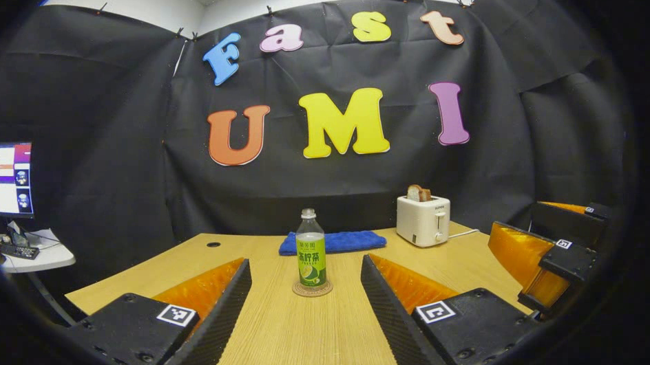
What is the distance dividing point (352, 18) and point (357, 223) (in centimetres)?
90.5

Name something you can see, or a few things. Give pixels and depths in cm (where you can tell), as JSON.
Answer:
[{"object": "white toaster", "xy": [423, 220], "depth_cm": 48.7}, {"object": "clear water bottle", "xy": [311, 250]}, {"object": "monitor", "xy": [4, 179]}, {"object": "round coaster", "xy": [310, 292], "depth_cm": 34.1}]

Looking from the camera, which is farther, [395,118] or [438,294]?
[395,118]

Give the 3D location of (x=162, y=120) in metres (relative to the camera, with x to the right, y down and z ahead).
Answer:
(-0.662, -0.281, 0.676)

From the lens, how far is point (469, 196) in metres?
0.63

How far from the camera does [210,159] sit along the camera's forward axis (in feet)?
2.25

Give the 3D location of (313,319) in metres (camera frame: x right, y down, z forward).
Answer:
(-0.010, 0.234, 0.266)

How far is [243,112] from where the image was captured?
27.28 inches

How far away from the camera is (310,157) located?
67.4cm

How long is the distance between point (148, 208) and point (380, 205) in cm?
82.2

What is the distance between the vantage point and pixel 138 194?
0.57 m

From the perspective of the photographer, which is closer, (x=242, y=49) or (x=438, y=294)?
(x=438, y=294)

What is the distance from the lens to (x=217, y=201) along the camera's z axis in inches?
26.97

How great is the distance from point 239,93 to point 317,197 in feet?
1.71

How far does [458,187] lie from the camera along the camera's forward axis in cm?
63.4

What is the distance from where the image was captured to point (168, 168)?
0.68 m

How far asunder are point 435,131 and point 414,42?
0.41 meters

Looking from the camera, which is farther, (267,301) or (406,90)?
(406,90)
